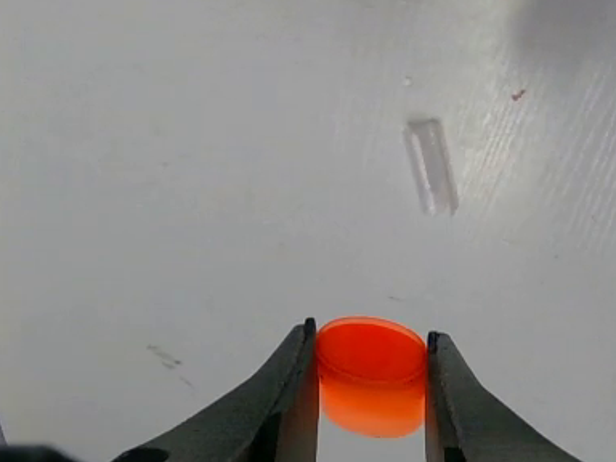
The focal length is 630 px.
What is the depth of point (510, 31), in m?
0.237
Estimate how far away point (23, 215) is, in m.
0.387
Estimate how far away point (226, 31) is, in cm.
27.4
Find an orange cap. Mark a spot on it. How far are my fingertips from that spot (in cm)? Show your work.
Where the fingertips would meet: at (378, 343), depth ≈ 14.9 cm
Orange cap: at (371, 361), depth ≈ 13.7 cm
Ahead = object depth - fingertip depth = 13.7 - 14.9 = -1.2 cm
Right of the fingertips ≈ -0.1 cm
Down from the fingertips ≈ 0.3 cm
Total distance = √(ahead² + right² + down²) = √((-1.2)² + (-0.1)² + 0.3²) = 1.2 cm
